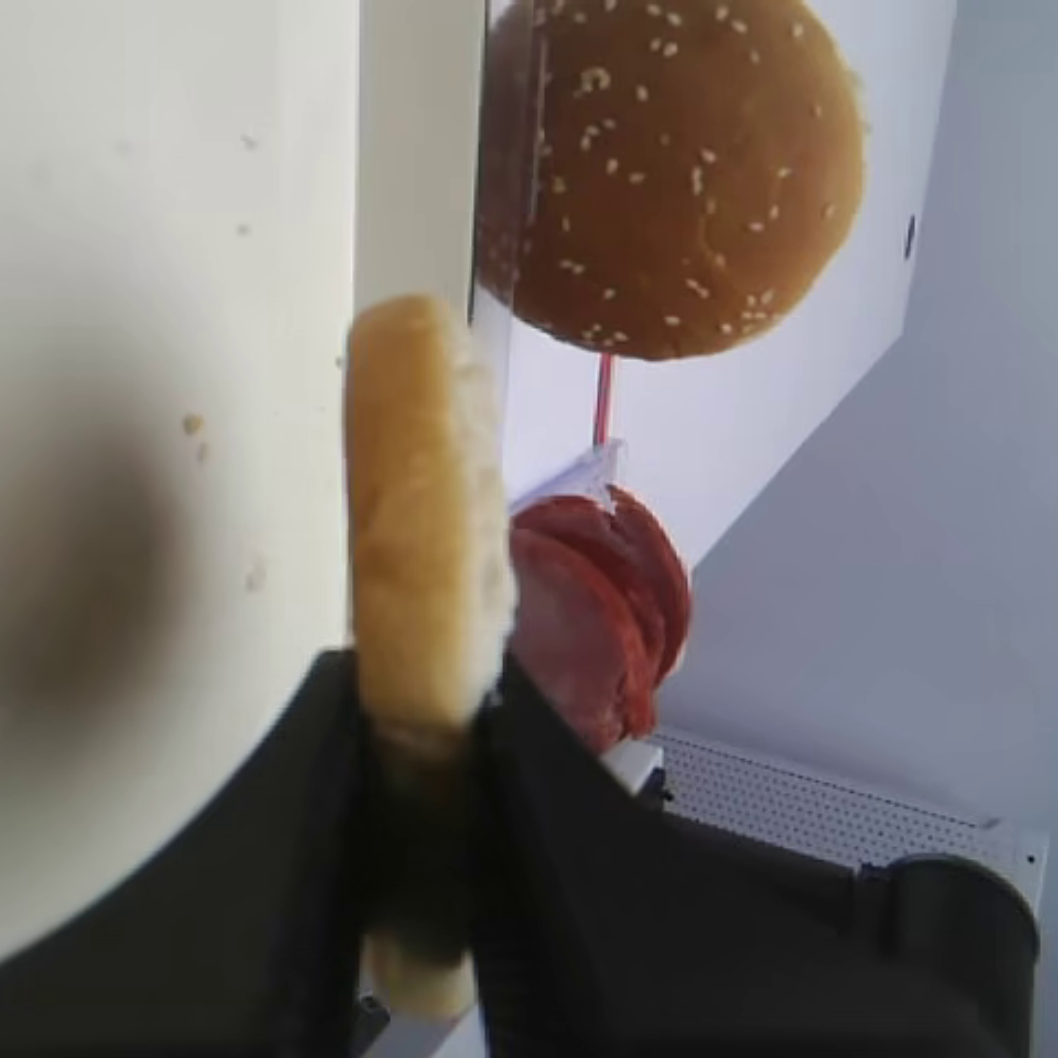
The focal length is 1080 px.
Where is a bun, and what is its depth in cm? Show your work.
Location: (695, 159)
Edges: (483, 179), (862, 179)
Size in pixels = 862 − 483 = 379 px
Actual size ≈ 8.0 cm
Depth = focal length × actual size ÷ size in pixels = 1080 × 8.0 ÷ 379 = 22.8 cm
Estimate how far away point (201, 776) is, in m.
0.214
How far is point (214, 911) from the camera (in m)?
0.068
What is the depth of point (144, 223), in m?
0.172
